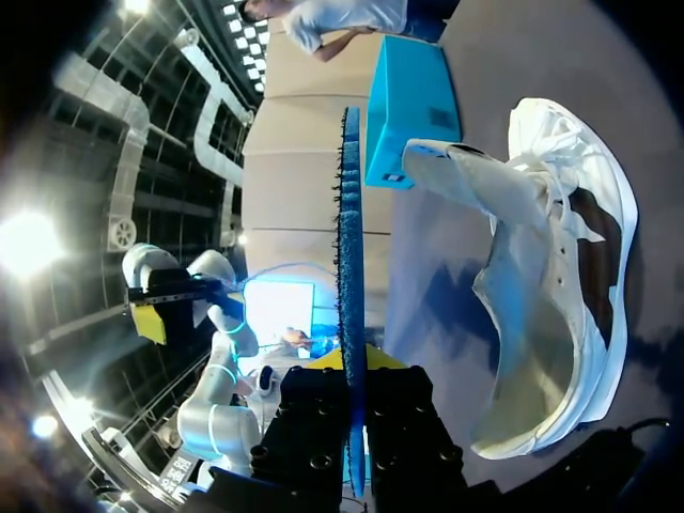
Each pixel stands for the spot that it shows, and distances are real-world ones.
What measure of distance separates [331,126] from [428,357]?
1.933m

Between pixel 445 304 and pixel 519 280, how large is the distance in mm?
303

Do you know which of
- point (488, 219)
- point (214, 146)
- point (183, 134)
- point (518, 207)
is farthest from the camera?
point (214, 146)

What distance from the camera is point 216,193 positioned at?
15.350 ft

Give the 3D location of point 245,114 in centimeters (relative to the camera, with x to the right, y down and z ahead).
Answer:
(-313.4, -413.7, 472.3)

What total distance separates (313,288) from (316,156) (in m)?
1.129

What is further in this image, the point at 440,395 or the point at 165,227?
the point at 165,227

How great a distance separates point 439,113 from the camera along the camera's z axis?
0.324 metres

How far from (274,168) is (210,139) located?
4.028m

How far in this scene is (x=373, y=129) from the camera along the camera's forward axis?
2.183ft

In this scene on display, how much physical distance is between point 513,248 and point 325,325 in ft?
6.830

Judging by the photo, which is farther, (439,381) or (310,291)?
(310,291)

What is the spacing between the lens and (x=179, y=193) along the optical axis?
3.471 m

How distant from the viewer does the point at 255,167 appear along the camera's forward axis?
1.686 metres

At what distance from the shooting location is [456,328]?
1.165 feet

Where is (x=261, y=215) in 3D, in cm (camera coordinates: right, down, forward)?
(-85.1, -42.1, 184.0)

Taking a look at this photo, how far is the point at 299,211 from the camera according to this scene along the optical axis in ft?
6.038

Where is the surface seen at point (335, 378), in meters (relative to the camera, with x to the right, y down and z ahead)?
(-0.008, 0.041, 0.072)

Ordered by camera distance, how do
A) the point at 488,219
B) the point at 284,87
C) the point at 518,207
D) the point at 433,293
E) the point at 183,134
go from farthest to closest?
the point at 183,134 → the point at 284,87 → the point at 433,293 → the point at 488,219 → the point at 518,207

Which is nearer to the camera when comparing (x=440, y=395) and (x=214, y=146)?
(x=440, y=395)

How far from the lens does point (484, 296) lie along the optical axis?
12.7cm

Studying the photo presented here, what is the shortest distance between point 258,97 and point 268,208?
526.7 centimetres

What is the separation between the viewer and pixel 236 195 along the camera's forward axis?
5483mm
